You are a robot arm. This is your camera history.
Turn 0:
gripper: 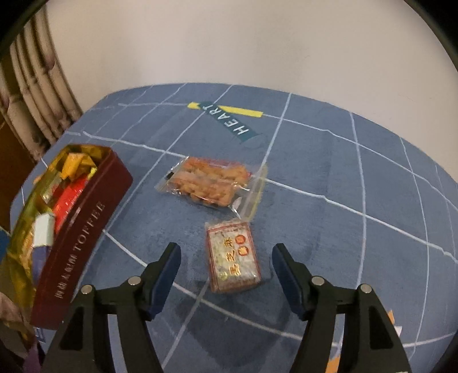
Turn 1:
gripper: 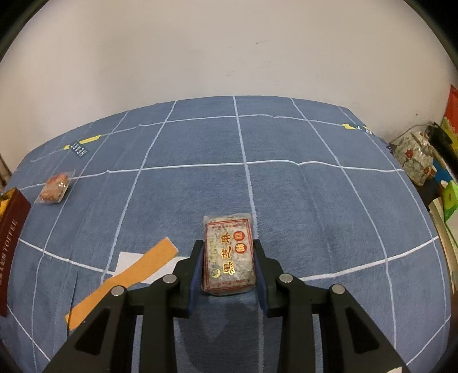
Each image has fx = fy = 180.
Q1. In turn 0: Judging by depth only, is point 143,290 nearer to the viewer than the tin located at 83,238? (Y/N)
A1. Y

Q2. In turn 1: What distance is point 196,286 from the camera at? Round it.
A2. It's 8 cm away.

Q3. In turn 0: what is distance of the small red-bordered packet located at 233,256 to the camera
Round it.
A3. I'd estimate 11 cm.

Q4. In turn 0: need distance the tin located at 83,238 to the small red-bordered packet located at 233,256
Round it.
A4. My estimate is 15 cm.

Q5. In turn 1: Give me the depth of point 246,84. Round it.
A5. The depth is 32 cm.

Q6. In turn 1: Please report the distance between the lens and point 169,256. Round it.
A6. Roughly 13 cm from the viewpoint.

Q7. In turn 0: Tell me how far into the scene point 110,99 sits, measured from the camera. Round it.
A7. It's about 43 cm away.

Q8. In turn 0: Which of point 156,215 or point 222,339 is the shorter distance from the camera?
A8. Point 222,339 is the nearer one.

